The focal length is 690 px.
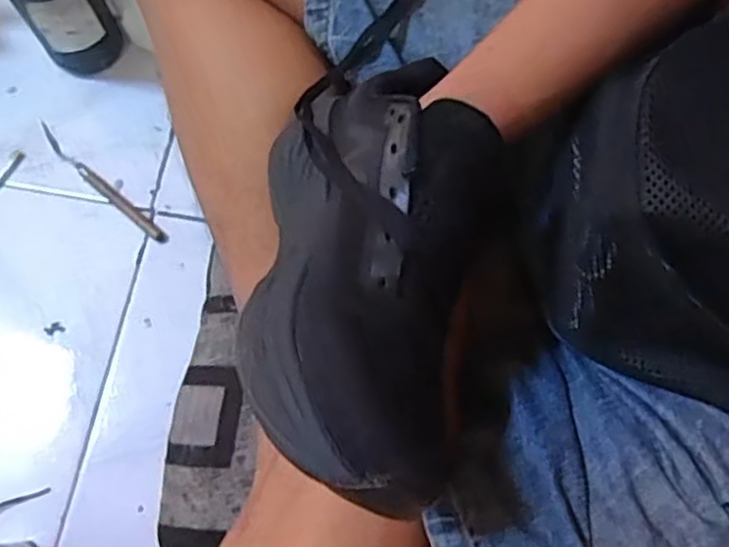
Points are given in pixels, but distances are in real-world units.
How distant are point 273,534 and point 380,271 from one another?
0.542ft

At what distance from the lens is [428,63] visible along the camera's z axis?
41.3 centimetres

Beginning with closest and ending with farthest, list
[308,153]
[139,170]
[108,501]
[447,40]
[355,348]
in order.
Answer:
[355,348] < [308,153] < [447,40] < [108,501] < [139,170]

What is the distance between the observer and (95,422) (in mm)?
538

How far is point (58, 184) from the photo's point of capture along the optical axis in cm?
59.7

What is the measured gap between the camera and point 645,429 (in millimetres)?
383

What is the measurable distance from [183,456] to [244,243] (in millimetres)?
163

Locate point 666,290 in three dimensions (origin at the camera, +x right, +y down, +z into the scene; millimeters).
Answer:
(170, 10, 386)

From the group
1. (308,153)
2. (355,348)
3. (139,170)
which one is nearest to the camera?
(355,348)

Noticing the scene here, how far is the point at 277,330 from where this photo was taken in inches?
12.41

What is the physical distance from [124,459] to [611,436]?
358 millimetres

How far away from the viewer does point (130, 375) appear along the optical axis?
54.9 centimetres

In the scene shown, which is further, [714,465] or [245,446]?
[245,446]

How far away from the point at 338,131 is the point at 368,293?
0.393 ft

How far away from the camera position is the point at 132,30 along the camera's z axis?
2.036ft

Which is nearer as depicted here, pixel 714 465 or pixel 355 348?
pixel 355 348

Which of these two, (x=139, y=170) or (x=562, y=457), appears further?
(x=139, y=170)

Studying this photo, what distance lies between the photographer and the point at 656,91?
13.53 inches

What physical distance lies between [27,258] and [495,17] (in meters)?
0.42

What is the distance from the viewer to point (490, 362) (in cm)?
44.8

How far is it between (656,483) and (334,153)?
249mm

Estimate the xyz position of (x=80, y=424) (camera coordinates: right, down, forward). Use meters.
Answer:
(-0.222, 0.118, 0.537)

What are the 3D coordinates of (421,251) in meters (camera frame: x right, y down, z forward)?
(0.027, -0.010, 0.323)
